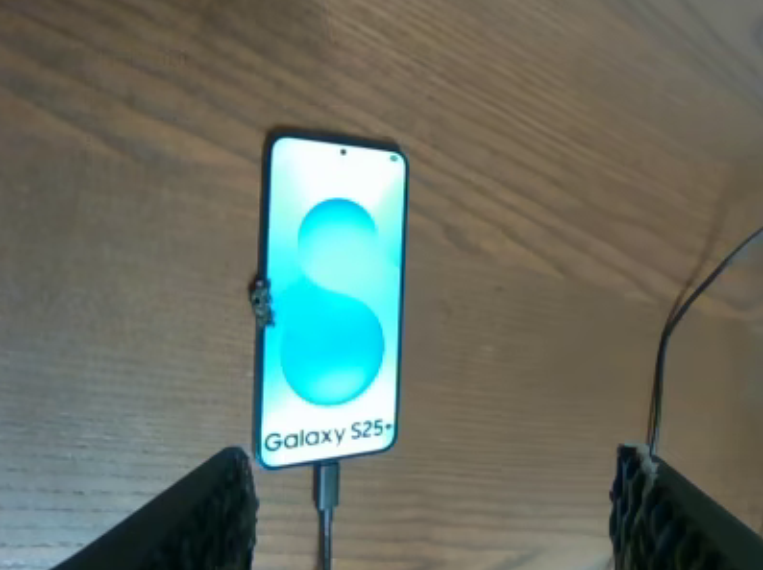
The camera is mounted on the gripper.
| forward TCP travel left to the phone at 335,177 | 22.0 cm |
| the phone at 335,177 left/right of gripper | left |
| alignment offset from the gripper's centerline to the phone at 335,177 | left by 5.3 cm and down by 2.2 cm |
